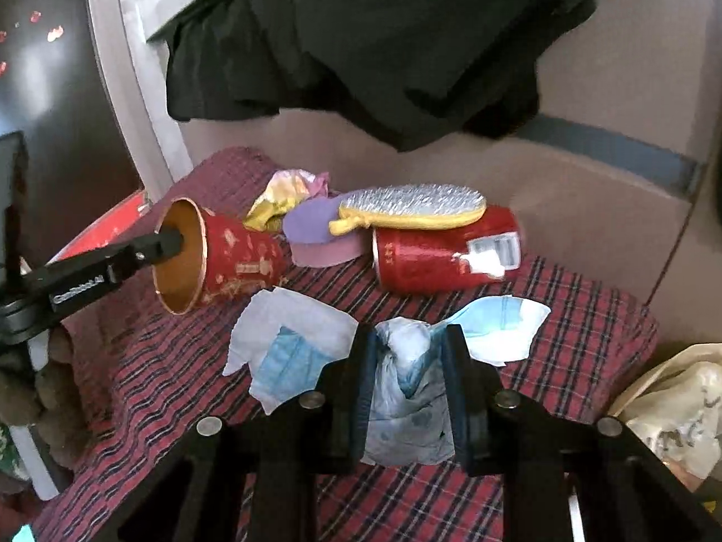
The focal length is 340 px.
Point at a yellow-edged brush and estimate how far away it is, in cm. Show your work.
Location: (411, 204)
Endpoints: (337, 211), (487, 204)
Size in pixels = sqrt((487 - 337)^2 + (211 - 204)^2) = 150 px
Actual size ≈ 10.6 cm
Depth = focal length * actual size / size in pixels = 340 * 10.6 / 150 = 24.0 cm
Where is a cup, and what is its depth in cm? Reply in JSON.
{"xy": [219, 255], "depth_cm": 16.5}
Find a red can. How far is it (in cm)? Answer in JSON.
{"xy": [443, 253], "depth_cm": 22.5}
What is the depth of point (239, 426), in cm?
7.1
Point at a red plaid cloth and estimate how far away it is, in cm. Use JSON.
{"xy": [411, 526], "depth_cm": 13.5}
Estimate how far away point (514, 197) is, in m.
0.260
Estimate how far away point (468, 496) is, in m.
0.146
